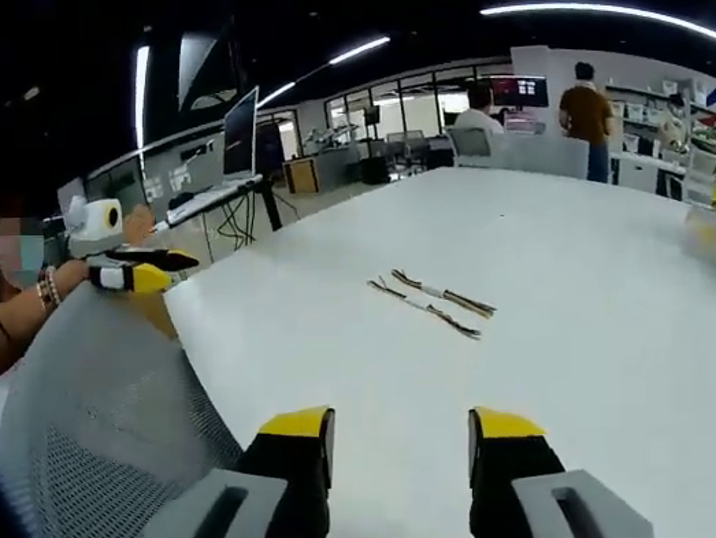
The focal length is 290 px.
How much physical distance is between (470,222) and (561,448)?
18.54 inches

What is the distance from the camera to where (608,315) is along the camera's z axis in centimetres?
22.5

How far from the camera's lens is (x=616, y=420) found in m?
0.13

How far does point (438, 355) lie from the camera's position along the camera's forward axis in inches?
9.88

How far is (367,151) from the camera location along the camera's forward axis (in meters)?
4.92

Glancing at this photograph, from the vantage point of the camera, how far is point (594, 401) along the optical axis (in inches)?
5.97

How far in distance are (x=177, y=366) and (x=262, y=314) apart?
14.5 centimetres

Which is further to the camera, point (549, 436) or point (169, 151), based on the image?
point (169, 151)

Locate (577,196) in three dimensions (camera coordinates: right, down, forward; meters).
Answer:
(0.598, -0.214, 0.611)

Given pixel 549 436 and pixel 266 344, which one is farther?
pixel 266 344

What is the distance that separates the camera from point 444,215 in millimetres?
602

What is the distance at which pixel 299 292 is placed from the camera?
0.42 m

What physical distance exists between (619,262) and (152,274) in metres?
0.62

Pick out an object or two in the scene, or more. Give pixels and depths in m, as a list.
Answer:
- table (604, 336): 0.205 m

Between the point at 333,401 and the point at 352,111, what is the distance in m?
6.46

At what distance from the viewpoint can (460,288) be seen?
1.122 ft

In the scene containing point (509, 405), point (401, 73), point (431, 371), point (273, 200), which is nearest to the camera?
point (509, 405)

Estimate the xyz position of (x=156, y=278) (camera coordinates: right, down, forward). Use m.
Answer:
(-0.224, 0.007, 0.261)
